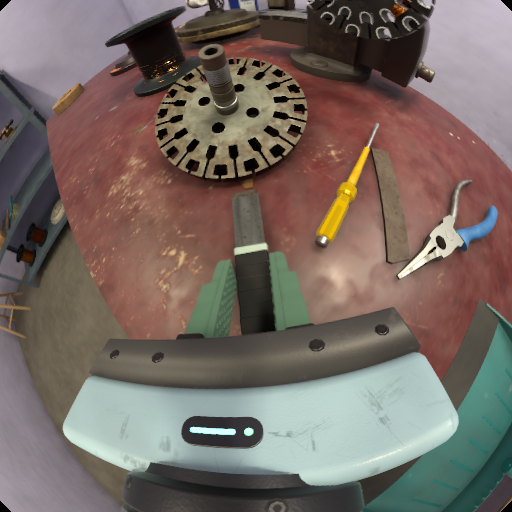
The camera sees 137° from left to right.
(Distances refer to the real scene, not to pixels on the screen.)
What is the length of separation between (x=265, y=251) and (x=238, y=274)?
0.03 m

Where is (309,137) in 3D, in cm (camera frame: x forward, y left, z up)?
(20.4, -5.9, 13.0)

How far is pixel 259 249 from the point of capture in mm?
159

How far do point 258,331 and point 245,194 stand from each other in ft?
0.39

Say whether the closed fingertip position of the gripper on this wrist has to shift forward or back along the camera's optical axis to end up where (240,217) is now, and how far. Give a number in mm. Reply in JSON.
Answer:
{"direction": "forward", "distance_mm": 24}

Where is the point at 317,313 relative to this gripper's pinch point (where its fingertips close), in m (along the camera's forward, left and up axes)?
(0.001, -0.049, -0.035)

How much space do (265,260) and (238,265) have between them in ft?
0.07

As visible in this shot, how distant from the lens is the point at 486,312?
0.12 m

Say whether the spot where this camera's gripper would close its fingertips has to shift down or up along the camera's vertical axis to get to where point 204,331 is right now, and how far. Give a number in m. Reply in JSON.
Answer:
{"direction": "down", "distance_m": 0.024}

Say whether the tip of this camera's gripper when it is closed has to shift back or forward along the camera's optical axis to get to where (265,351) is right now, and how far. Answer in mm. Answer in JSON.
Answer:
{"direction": "back", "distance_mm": 95}

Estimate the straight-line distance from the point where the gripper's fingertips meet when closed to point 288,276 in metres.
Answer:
0.04

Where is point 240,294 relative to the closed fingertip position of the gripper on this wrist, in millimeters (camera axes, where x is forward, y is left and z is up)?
(-5, 8, -18)

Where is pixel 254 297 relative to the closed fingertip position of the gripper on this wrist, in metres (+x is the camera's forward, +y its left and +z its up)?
(-0.008, -0.002, -0.020)

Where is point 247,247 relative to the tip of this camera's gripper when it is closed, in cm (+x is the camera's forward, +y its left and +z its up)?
(0.8, 0.4, 1.5)

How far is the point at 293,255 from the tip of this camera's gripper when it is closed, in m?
0.04

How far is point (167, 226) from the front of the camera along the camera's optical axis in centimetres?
19.2

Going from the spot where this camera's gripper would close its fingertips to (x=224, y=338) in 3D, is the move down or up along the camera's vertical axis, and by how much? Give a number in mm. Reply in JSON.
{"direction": "down", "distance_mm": 18}

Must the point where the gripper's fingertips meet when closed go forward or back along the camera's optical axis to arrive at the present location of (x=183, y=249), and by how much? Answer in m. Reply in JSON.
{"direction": "forward", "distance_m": 0.030}

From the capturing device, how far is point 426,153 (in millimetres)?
184

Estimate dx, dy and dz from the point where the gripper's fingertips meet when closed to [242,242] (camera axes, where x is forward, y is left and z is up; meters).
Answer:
(0.014, 0.008, 0.019)
